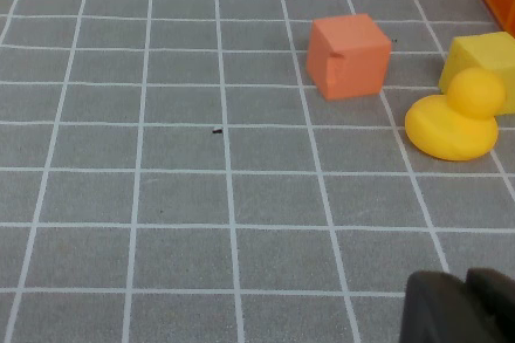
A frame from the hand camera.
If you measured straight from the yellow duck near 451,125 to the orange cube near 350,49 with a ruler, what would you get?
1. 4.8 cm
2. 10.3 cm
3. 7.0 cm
3.
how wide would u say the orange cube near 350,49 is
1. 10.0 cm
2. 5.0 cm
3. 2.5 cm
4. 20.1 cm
2.
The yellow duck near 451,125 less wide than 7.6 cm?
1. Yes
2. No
1.
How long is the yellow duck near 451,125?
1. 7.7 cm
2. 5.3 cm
2.
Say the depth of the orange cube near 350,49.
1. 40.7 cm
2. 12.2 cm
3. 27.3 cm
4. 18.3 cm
1.
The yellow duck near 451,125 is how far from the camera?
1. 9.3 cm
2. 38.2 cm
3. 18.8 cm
2.
